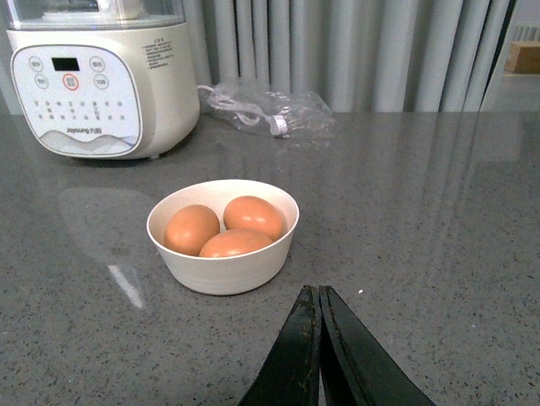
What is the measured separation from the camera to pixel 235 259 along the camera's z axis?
0.772 ft

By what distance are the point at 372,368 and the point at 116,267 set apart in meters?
0.28

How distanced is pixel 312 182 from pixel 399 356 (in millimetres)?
250

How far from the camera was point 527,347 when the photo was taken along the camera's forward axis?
22.1 cm

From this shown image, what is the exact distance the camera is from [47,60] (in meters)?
0.41

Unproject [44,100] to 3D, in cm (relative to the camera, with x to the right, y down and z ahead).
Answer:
(-26.1, -11.8, 42.9)

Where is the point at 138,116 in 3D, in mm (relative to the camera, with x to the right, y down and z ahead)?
(-153, -101, 433)

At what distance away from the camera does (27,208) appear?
396 millimetres

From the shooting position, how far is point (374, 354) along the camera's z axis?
72 millimetres

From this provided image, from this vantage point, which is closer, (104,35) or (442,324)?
(442,324)

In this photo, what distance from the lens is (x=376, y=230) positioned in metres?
0.34

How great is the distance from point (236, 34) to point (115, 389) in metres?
0.59

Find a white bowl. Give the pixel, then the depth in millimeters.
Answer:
(223, 265), 238 millimeters

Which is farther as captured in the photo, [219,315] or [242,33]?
[242,33]

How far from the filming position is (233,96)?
645mm

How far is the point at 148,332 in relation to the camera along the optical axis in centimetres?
24.1

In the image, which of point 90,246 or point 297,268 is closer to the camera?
point 297,268

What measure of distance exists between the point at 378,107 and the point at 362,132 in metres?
0.15
